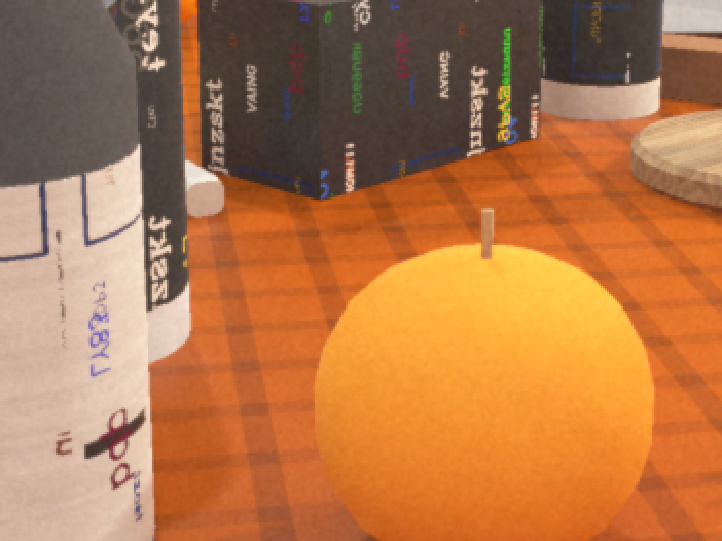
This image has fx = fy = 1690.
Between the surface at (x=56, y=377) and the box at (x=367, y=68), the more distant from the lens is the box at (x=367, y=68).
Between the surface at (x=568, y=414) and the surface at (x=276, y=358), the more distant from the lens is the surface at (x=276, y=358).
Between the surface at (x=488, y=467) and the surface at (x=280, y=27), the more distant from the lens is the surface at (x=280, y=27).
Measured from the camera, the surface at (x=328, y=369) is 348 millimetres away.
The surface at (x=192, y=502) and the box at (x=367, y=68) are 265 millimetres apart.
